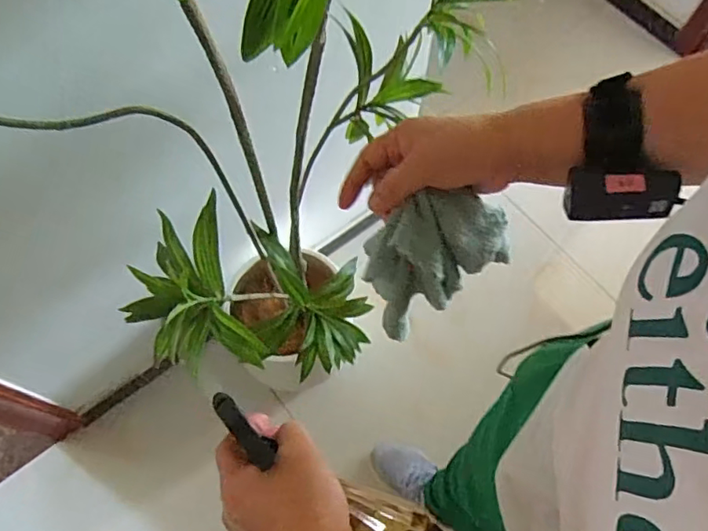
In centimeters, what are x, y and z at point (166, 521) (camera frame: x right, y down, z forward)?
(-42.1, 57.7, 125.9)

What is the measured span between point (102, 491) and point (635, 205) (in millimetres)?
1275

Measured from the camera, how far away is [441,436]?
137.3 centimetres

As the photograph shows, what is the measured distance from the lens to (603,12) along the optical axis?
1.814 metres

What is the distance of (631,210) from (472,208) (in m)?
0.113

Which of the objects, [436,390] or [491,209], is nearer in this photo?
[491,209]

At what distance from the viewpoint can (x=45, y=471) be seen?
123.9 cm

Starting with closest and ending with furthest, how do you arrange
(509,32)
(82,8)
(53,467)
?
(82,8)
(53,467)
(509,32)

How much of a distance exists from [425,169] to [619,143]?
0.441 feet

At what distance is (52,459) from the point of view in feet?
4.131

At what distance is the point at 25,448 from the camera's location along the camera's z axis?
1.297 m

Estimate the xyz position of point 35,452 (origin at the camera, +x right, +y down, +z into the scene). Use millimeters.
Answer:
(-740, 436, 1302)

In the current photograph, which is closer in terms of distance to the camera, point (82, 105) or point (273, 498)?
point (273, 498)

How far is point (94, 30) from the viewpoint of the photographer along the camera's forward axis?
0.597 m

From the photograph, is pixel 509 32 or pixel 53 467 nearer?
pixel 53 467

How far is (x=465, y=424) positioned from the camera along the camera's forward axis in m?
1.385

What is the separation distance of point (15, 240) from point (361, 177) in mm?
510

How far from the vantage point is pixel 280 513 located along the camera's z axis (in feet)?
1.129

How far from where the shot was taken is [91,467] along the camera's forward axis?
127.0 centimetres

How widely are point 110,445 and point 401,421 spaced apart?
688 millimetres

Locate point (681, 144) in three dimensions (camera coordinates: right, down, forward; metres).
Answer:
(0.216, -0.079, 0.369)

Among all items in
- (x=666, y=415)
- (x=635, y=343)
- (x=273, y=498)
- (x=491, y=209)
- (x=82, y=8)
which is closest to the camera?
(x=666, y=415)

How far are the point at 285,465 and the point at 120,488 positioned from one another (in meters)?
1.089
